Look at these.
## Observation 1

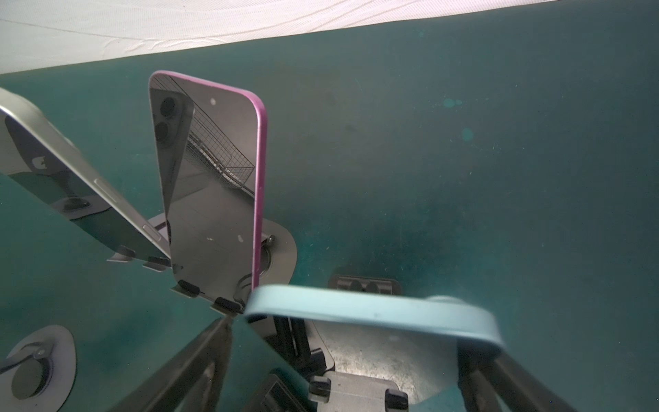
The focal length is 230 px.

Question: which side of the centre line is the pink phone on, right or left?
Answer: Left.

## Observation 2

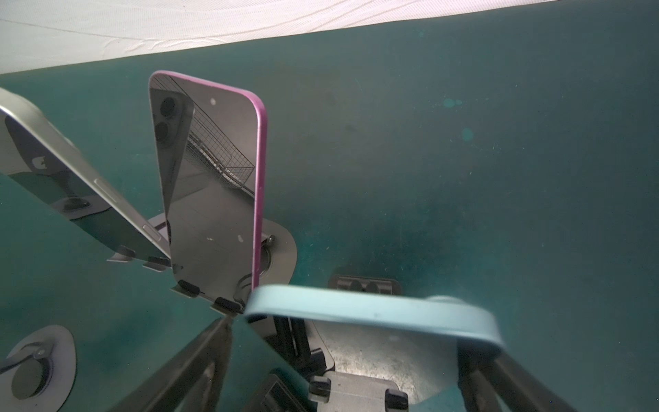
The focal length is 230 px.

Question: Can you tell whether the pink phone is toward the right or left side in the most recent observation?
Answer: Left.

